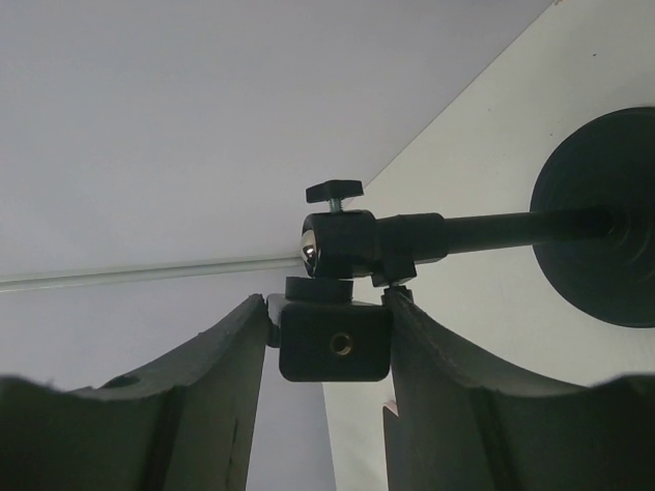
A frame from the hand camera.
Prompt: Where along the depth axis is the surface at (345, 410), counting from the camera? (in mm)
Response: 707 millimetres.

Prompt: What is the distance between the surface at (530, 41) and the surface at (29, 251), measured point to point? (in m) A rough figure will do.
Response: 0.71 metres.

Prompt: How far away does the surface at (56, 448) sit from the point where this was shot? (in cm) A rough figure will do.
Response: 4 centimetres.

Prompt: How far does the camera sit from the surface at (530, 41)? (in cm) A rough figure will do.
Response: 27 centimetres.

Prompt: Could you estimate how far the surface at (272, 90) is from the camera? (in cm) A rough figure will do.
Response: 30 centimetres.

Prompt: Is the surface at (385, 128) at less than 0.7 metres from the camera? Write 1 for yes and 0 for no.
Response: 1

